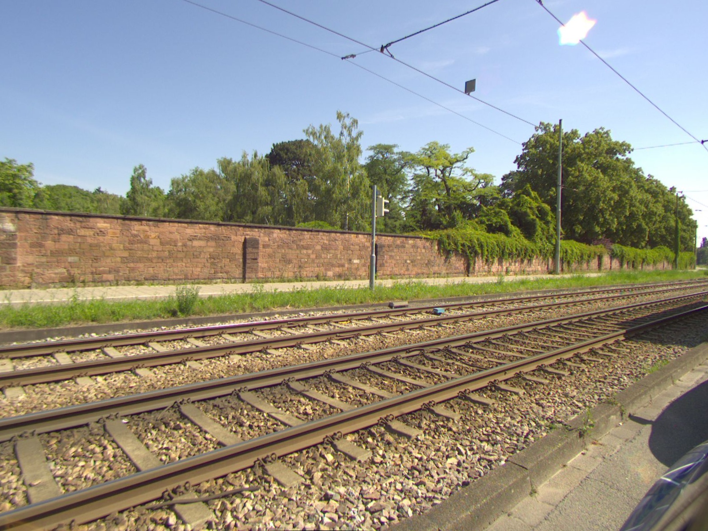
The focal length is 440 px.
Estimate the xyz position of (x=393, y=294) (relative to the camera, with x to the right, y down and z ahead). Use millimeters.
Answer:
(1109, 804, 12730)

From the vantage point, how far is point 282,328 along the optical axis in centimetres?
855

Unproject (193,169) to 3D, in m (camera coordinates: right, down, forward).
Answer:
(-23.17, -13.32, 61.76)

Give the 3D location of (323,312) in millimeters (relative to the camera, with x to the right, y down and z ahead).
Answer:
(-735, 1065, 10313)

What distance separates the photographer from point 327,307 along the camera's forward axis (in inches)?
419

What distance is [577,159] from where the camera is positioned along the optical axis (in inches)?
1943

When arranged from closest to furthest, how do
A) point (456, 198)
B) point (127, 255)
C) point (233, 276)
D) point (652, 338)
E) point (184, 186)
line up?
point (652, 338), point (127, 255), point (233, 276), point (456, 198), point (184, 186)

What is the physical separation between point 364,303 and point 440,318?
2293 millimetres

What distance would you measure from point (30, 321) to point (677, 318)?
46.5 feet

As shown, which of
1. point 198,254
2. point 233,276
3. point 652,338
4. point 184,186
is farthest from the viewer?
point 184,186

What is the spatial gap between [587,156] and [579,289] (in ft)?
110

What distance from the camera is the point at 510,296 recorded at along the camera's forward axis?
55.3ft

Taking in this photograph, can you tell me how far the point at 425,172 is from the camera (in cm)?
4895

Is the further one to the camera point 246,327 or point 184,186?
point 184,186

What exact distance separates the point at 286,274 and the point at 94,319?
32.1 feet

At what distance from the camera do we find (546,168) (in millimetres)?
56318

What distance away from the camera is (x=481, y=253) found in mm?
26639

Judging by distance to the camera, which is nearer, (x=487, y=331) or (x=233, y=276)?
(x=487, y=331)

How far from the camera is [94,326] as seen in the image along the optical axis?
23.1ft

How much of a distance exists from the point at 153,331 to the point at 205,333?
0.89m

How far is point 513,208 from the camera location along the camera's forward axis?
33.1 m

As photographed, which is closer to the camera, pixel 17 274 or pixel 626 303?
pixel 17 274

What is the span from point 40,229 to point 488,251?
2234cm
